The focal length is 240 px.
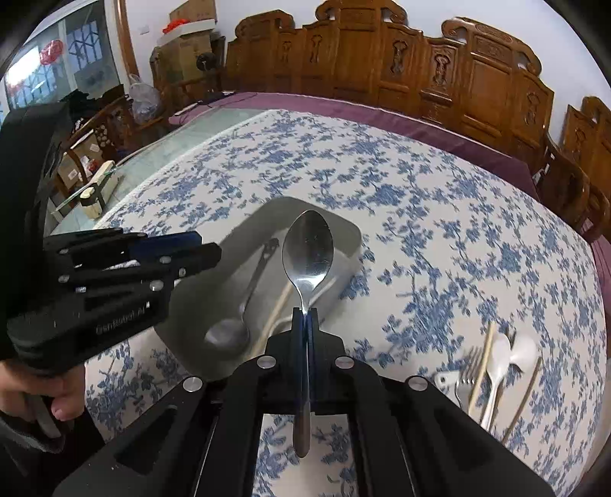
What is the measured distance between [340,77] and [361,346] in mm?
1324

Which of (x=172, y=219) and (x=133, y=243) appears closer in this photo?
(x=133, y=243)

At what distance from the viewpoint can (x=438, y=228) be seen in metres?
0.302

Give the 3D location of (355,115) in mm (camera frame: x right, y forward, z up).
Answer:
(224, 877, 624)

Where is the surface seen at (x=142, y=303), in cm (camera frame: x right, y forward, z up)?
(-6.9, 8.2, -1.9)

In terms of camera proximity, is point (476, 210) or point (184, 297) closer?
point (184, 297)

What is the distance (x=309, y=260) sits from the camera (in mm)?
130

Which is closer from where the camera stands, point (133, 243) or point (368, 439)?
point (368, 439)

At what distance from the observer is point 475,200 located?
0.341m

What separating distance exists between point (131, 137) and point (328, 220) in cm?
164.6

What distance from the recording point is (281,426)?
0.171 m

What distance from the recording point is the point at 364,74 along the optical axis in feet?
3.002

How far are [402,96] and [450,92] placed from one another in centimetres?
24.6

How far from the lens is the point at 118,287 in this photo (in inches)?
3.28

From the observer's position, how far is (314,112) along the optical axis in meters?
0.910

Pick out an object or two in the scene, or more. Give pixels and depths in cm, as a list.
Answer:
- tray (346,229): 25.1 cm
- spoon (307,250): 13.0 cm

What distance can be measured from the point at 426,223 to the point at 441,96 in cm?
95.9

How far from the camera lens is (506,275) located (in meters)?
0.243
